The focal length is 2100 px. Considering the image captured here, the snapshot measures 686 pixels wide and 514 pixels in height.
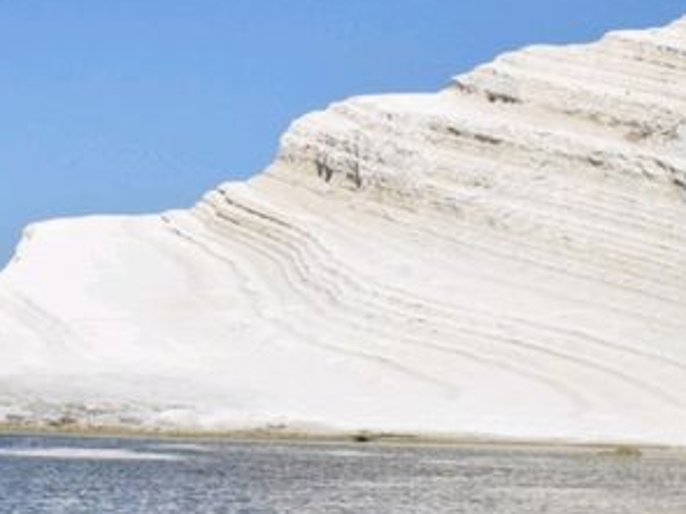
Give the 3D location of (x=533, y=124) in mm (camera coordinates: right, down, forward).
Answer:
(5153, -3580, 57118)

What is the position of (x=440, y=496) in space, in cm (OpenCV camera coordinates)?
(138, 339, 2973)

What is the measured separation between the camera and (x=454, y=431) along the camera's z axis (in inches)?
1821

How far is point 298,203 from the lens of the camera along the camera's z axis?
58329 millimetres

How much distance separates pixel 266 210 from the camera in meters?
58.0

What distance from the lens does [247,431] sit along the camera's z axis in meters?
45.7

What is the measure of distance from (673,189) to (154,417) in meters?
16.5

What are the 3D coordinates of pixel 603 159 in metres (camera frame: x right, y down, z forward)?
(6.86, -2.57, 55.65)

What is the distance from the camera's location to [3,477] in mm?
32087

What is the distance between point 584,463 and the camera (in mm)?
39494

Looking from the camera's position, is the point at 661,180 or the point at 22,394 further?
the point at 661,180

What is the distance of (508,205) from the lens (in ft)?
182

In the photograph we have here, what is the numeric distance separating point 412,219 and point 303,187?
430cm

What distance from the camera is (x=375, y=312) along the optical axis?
51.4 meters

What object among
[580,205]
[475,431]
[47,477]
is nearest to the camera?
[47,477]

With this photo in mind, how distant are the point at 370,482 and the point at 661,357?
18350 mm

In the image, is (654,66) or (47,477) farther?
(654,66)

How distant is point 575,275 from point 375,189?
6697 mm

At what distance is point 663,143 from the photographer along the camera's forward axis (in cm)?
5676

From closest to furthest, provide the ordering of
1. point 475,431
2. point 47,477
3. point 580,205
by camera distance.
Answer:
point 47,477
point 475,431
point 580,205

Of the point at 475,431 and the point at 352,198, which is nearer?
the point at 475,431

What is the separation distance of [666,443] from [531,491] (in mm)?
15443

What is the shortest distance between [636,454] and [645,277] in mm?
10573
